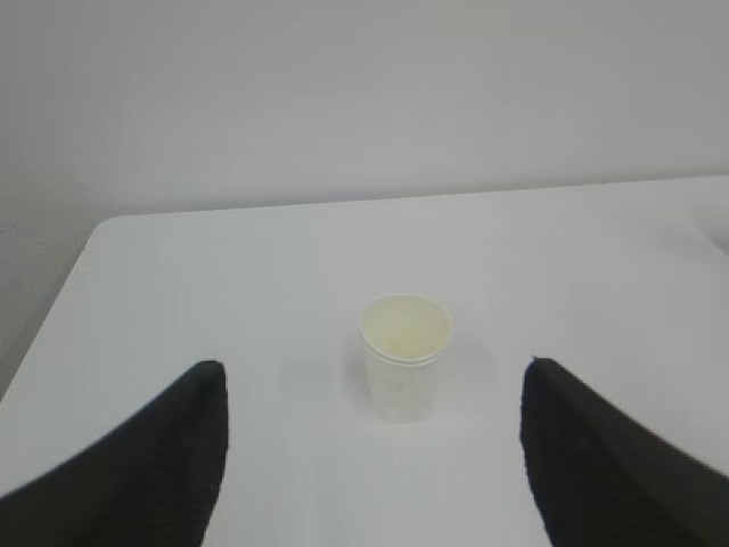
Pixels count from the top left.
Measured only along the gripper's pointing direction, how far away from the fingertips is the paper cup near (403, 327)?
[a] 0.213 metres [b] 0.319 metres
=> b
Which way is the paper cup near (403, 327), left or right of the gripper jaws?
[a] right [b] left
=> a
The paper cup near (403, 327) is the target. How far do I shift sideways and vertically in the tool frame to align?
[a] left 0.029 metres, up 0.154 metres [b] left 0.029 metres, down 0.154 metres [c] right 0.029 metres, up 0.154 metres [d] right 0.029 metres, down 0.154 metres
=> d
